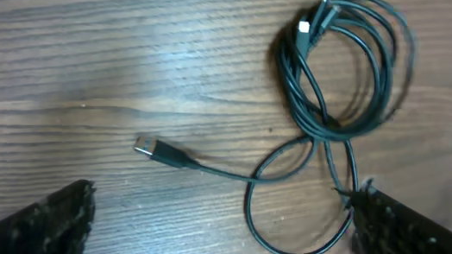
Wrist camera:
- what sideways move puts the gripper in line with the plug near (152, 149)?
- 0.058 metres left
- Distance of the coil near (344, 64) from the gripper fingertips?
- 0.219 metres
- Determine the axial distance between the fingertips and the plug near (152, 149).
- 0.107 metres
